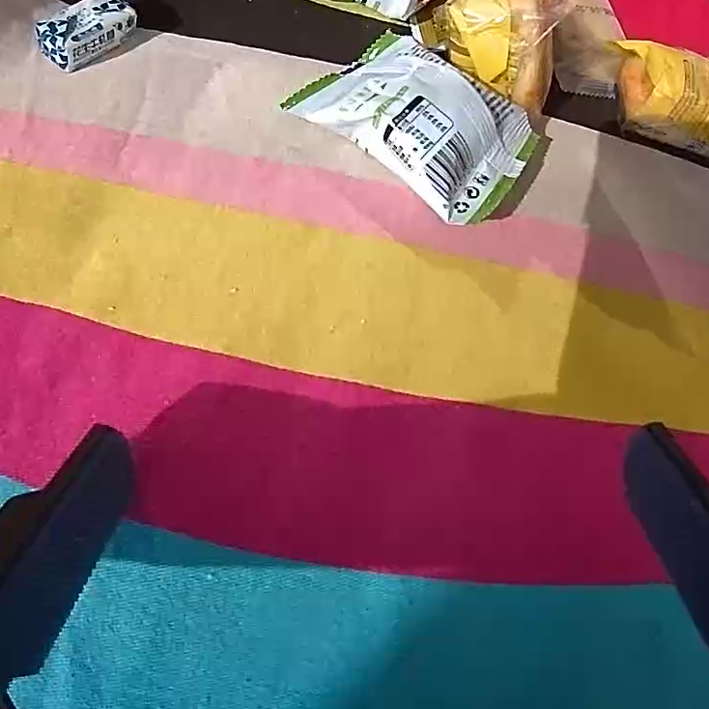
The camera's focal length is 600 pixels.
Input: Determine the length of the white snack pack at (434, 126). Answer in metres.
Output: 0.067 m.
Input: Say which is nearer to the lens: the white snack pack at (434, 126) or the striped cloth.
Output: The striped cloth.
